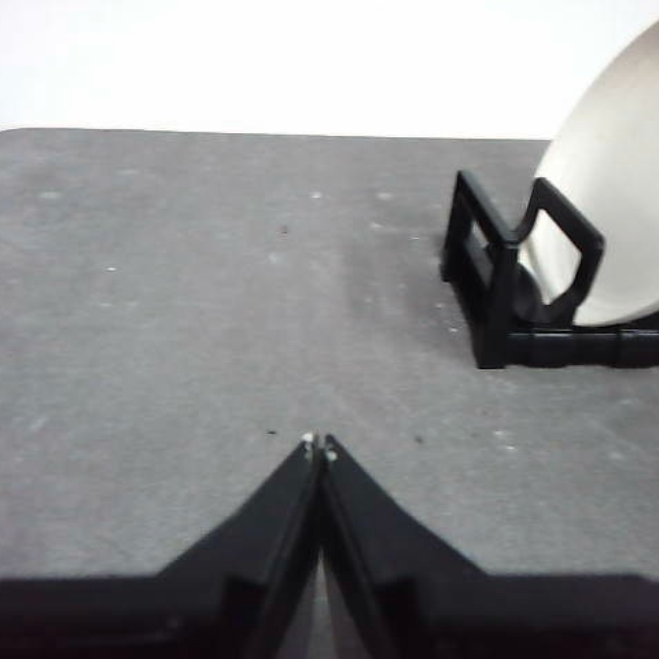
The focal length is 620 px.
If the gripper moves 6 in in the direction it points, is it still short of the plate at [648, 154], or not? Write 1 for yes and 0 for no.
1

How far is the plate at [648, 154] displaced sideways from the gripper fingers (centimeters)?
Looks like 20.3 cm right.

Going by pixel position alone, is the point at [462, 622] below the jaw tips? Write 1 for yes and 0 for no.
1.

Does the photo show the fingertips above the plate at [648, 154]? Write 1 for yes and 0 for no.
0.

